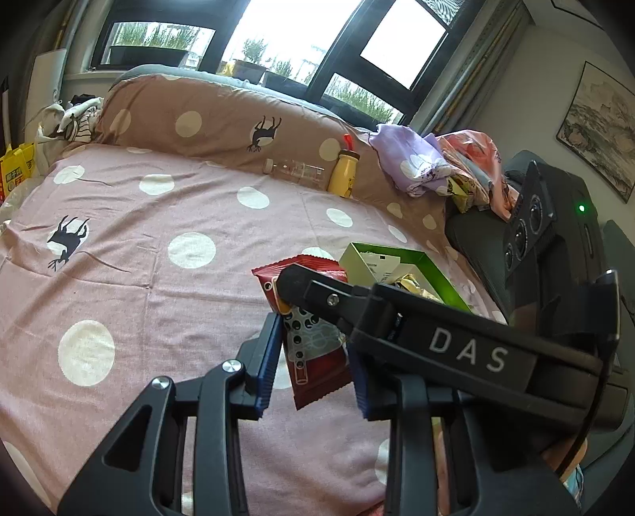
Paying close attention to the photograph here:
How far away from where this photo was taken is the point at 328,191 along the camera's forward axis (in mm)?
672

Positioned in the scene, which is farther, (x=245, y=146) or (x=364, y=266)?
(x=245, y=146)

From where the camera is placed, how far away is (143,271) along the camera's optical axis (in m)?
0.23

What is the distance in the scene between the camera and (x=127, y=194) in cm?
29.7

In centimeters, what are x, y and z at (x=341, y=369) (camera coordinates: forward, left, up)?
(12.1, -1.3, -5.9)

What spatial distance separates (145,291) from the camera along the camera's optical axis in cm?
22.0

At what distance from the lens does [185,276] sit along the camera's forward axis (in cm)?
26.4

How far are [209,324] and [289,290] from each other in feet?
0.56

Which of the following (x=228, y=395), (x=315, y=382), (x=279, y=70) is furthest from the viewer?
(x=279, y=70)

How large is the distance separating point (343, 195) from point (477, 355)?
655 mm

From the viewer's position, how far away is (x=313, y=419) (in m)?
0.20

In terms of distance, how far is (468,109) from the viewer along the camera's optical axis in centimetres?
108.6

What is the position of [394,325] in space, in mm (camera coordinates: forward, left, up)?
(57, -19, -16)

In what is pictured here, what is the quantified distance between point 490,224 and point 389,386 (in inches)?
40.26

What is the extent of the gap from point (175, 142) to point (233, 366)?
0.61m

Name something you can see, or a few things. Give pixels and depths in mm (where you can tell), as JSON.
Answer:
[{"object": "brown pillow", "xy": [199, 119], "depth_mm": 475}, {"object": "red snack packet", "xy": [314, 345], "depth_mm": 120}, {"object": "pink dotted bedspread", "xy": [159, 278], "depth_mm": 241}, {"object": "clear plastic bottle", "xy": [296, 171]}, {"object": "yellow bottle", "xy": [343, 175], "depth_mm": 658}, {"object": "green box", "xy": [433, 274], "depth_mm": 433}]

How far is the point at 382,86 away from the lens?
115.1 cm

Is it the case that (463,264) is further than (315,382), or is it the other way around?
(463,264)
